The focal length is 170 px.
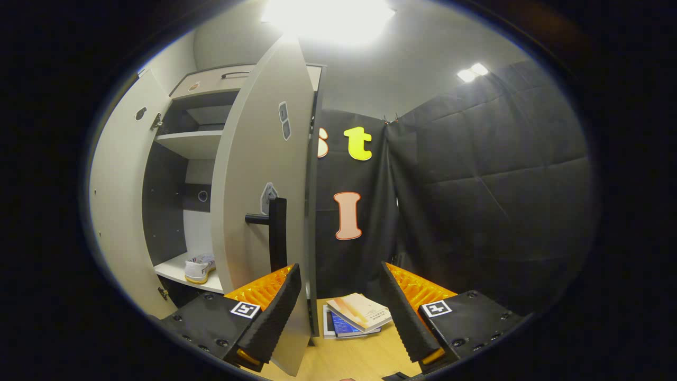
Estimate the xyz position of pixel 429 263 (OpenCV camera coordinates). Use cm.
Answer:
(46.4, 40.3, 72.1)

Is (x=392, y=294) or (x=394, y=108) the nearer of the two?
(x=392, y=294)

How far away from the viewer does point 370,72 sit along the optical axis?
3.480 ft

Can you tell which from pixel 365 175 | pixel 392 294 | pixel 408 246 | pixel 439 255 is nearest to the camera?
pixel 392 294

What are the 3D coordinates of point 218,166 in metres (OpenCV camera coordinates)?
(-0.107, -0.028, 0.120)

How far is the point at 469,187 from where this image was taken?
52.2 cm

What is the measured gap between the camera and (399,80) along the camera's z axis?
106.5cm

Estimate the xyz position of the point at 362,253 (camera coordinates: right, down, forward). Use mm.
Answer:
(141, 413, 988)

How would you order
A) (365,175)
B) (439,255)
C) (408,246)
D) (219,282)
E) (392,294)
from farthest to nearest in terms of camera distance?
(365,175) > (408,246) > (439,255) > (219,282) > (392,294)

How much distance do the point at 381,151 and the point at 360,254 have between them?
2.552 ft

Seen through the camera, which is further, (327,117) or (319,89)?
(327,117)

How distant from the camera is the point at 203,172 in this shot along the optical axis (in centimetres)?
50.2

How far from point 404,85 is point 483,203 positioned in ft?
3.988

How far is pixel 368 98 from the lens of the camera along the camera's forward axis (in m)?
1.121

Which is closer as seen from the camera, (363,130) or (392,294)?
(392,294)

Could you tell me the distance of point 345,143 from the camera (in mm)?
1036

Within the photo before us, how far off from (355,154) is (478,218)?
0.813 m

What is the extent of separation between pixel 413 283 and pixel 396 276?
0.017 metres

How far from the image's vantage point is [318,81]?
0.399 meters

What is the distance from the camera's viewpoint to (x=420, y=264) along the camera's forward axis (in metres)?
0.779

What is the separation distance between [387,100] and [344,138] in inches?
23.60

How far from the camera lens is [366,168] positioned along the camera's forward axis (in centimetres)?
105.8

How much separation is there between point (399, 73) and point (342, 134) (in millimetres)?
881
